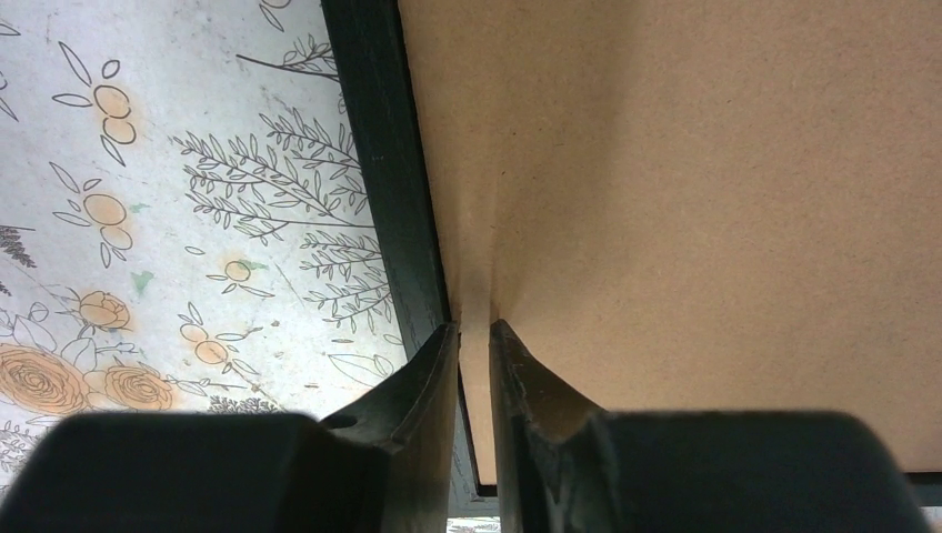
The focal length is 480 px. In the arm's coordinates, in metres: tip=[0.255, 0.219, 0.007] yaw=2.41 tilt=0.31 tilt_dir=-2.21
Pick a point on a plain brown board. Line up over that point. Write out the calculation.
Plain brown board: at (681, 147)
Where the gripper would land: (473, 322)
Gap right in the image ~ 0.053 m
Gap up in the image ~ 0.057 m
Image right, in the arm's axes = (cos(yaw), sin(yaw)) = (cos(2.41), sin(2.41)) = (-0.744, 0.668)
Image up, in the arm's axes = (-sin(yaw), cos(yaw)) = (-0.668, -0.744)
Move = gap right * image right + gap up * image up = 0.053 * (-0.744, 0.668) + 0.057 * (-0.668, -0.744) = (-0.078, -0.007) m
Goal = tip + move = (0.255, 0.219) + (-0.078, -0.007) = (0.177, 0.212) m
Distance to move = sqrt((-0.078)**2 + (-0.007)**2) = 0.078 m
Lined up already (within 0.02 m)? 0.078 >= 0.02, so no
